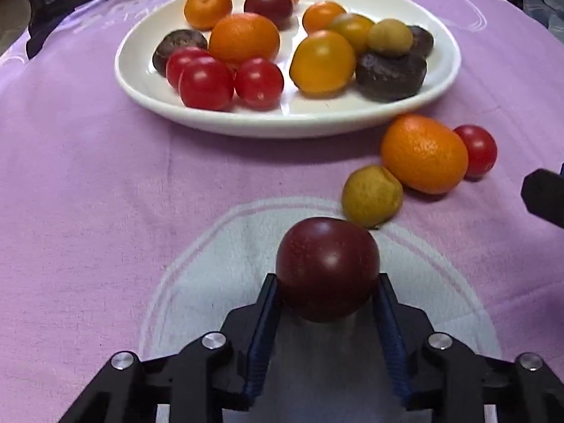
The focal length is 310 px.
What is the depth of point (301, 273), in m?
0.10
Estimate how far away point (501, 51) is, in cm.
25.5
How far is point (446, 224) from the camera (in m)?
0.15
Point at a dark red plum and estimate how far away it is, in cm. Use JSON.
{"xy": [328, 266], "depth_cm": 9.9}
